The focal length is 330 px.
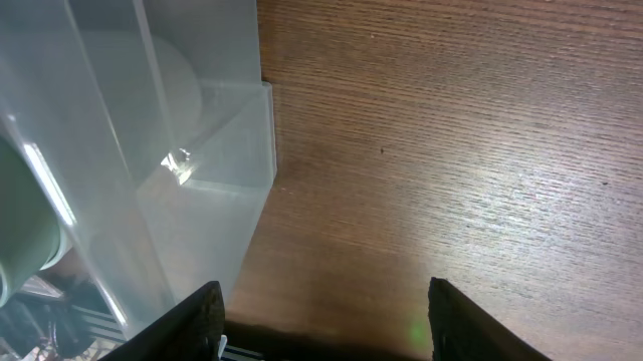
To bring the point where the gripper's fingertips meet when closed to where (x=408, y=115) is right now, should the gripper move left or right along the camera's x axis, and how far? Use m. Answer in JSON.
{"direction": "right", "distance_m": 0.048}

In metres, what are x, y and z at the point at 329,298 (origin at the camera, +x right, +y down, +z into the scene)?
(0.009, 0.099, 0.271)

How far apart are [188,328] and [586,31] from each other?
0.185 meters

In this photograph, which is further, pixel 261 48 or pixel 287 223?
pixel 287 223

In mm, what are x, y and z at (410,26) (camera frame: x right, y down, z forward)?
(43, -71, 150)

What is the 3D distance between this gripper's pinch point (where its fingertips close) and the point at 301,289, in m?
0.187

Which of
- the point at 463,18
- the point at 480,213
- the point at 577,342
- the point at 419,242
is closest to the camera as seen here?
the point at 463,18

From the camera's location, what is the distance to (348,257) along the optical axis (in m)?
0.240

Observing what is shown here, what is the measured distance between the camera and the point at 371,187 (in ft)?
0.666

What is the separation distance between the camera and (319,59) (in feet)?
0.547

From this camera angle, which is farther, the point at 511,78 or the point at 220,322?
the point at 511,78

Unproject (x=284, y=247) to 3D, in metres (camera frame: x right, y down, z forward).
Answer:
(-0.026, 0.051, 0.248)

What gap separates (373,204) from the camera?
0.210 meters

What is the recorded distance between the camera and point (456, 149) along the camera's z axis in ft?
0.587

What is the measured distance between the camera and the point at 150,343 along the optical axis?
0.204 ft

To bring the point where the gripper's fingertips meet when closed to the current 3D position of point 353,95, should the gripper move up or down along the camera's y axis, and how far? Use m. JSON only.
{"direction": "up", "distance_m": 0.080}

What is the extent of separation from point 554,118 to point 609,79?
25mm

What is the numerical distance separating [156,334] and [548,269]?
235 millimetres

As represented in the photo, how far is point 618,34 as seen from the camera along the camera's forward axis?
0.137 meters

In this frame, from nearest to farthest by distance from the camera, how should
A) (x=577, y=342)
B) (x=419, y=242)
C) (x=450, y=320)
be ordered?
(x=450, y=320)
(x=419, y=242)
(x=577, y=342)

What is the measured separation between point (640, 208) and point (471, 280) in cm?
10.2

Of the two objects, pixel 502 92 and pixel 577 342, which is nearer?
pixel 502 92

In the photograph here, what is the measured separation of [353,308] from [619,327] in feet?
0.612

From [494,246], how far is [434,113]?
0.333 feet

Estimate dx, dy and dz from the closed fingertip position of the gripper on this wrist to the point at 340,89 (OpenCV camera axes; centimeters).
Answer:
(1.2, -8.3, 7.8)

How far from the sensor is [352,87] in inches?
6.76

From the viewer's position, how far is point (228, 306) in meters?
0.308
